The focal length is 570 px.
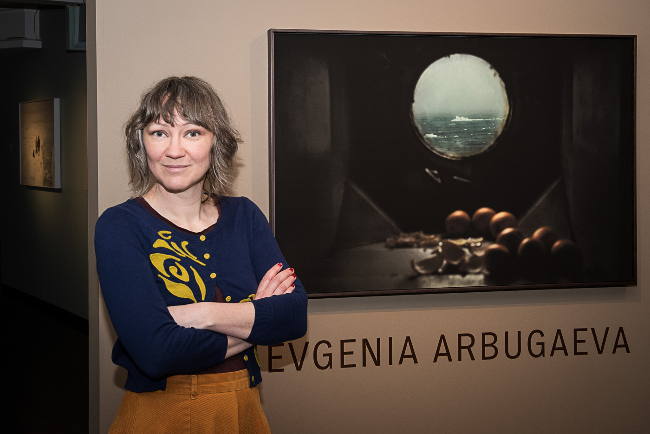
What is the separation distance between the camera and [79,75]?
17.5 ft

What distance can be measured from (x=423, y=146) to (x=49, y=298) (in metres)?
5.28

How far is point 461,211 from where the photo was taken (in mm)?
2404

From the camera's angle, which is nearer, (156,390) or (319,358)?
(156,390)

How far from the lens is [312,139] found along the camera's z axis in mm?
2297

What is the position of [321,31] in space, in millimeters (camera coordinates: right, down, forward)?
(-12, -734, 2266)

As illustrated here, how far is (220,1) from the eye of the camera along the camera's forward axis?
2270mm

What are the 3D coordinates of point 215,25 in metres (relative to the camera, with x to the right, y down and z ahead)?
(-0.43, -0.76, 2.26)

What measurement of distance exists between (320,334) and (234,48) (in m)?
1.22

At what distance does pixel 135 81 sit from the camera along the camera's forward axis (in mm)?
2197

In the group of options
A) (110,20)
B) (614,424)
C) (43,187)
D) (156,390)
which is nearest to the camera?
(156,390)

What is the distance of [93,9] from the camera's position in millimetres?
2191

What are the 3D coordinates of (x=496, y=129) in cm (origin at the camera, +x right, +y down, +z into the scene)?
(72, -37, 242)

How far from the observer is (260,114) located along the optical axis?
230cm

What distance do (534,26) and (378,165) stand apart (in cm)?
94

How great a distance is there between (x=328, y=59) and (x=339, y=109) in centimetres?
20

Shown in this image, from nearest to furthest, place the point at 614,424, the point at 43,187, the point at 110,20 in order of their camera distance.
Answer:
the point at 110,20
the point at 614,424
the point at 43,187

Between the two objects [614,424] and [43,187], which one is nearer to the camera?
[614,424]

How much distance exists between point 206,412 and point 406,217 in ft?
4.03

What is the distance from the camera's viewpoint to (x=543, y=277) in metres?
2.48

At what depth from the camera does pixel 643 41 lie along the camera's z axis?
2.57 metres

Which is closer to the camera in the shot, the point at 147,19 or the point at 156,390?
the point at 156,390

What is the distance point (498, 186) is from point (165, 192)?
1464 millimetres
